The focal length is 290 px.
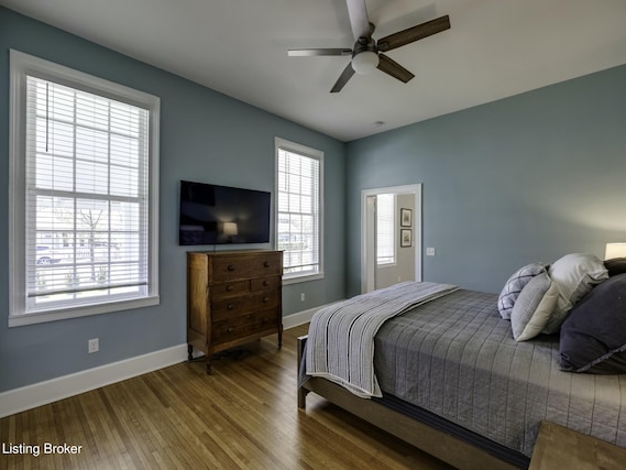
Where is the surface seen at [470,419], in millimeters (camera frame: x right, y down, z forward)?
(788, 927, 1481)

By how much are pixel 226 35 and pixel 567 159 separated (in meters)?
3.67

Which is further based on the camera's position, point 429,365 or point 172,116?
point 172,116

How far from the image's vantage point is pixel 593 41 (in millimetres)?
2532

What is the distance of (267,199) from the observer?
3885mm

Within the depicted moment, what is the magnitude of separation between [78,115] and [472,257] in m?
4.51

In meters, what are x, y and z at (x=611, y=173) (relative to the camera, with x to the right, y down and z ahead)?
(3.02, -0.62, 3.00)

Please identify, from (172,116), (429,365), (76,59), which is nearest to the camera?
(429,365)

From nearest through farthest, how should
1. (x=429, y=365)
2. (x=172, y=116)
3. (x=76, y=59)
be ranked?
(x=429, y=365) → (x=76, y=59) → (x=172, y=116)

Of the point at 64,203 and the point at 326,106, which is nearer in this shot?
the point at 64,203

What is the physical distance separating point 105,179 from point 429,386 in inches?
118

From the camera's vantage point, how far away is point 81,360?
2.47 meters

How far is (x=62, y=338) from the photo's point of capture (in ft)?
7.82

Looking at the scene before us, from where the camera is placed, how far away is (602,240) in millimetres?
3045

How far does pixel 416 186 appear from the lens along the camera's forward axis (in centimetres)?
436

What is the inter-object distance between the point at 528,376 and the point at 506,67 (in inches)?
116

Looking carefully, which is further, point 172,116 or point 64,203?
point 172,116

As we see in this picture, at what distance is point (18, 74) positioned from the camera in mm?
2180

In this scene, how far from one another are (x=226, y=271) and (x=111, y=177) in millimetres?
1338

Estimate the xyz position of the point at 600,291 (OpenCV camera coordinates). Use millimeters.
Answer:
(1394, 273, 1440)

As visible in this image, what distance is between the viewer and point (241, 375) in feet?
9.11

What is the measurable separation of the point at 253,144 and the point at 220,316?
7.20 ft

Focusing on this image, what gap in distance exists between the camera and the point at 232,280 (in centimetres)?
299
